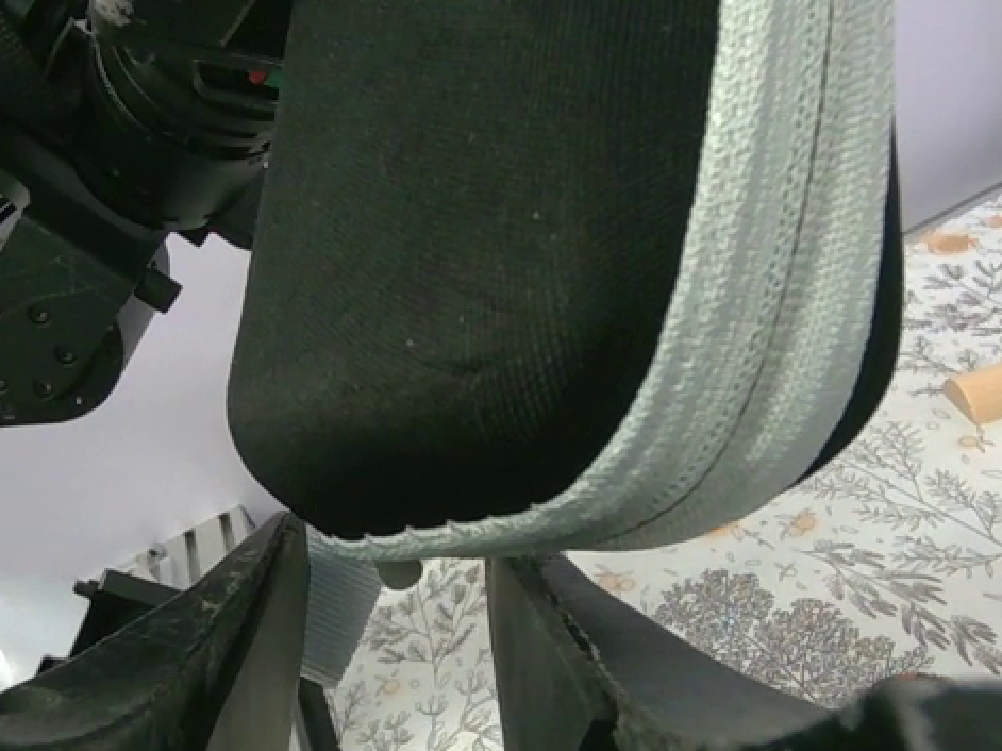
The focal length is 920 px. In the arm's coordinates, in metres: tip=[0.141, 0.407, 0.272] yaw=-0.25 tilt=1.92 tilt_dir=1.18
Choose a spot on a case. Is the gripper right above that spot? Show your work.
Case: at (509, 215)
Going straight down, the gripper lands: below the picture
Error right in the picture ≈ 0.035 m
Error up in the picture ≈ -0.039 m (as if seen from straight overhead; perspective puts the point's pixel above the landing spot)
Picture right, in the arm's axes = (cos(yaw), sin(yaw)) = (cos(-0.25), sin(-0.25)) = (0.969, -0.247)
Picture up, in the arm's axes = (-sin(yaw), cos(yaw)) = (0.247, 0.969)
Move = error right × picture right + error up × picture up = 0.035 × (0.969, -0.247) + (-0.039) × (0.247, 0.969) = (0.024, -0.046) m
Goal = tip + move = (0.141, 0.407) + (0.024, -0.046) = (0.165, 0.361) m
Distance to move = √(0.024² + (-0.046)²) = 0.052 m
Lined up (within 0.02 m)? 0.052 ≥ 0.02, so no
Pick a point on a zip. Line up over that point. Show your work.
Zip: at (764, 279)
Going straight down, the gripper lands: below the picture
Error right in the picture ≈ 0.052 m
Error up in the picture ≈ -0.051 m (as if seen from straight overhead; perspective puts the point's pixel above the landing spot)
Picture right, in the arm's axes = (cos(yaw), sin(yaw)) = (cos(-0.25), sin(-0.25)) = (0.969, -0.247)
Picture up, in the arm's axes = (-sin(yaw), cos(yaw)) = (0.247, 0.969)
Move = error right × picture right + error up × picture up = 0.052 × (0.969, -0.247) + (-0.051) × (0.247, 0.969) = (0.038, -0.062) m
Goal = tip + move = (0.141, 0.407) + (0.038, -0.062) = (0.179, 0.345) m
Distance to move = √(0.038² + (-0.062)²) = 0.073 m
Lined up already (within 0.02 m)? 0.073 ≥ 0.02, so no
